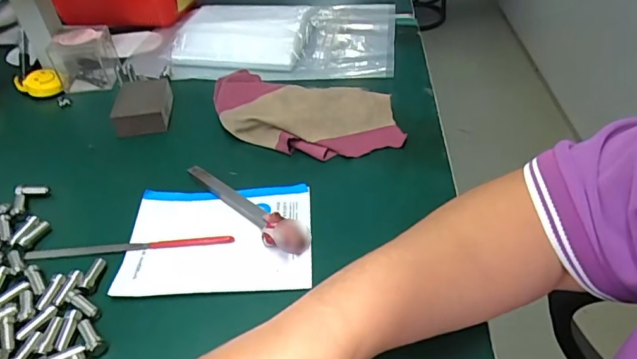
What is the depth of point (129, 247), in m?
0.35
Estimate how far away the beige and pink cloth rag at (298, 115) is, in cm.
45.2
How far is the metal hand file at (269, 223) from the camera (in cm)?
36.9
